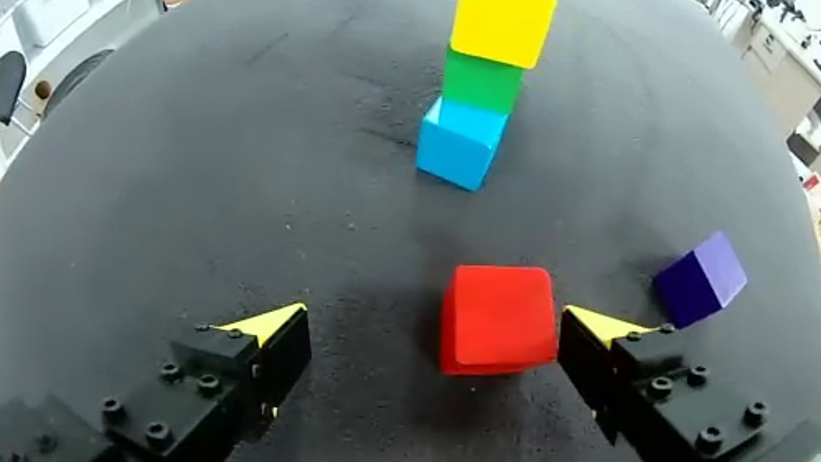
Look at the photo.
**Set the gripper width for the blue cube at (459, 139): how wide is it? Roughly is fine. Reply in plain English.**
The real width of the blue cube at (459, 139) is roughly 0.03m.

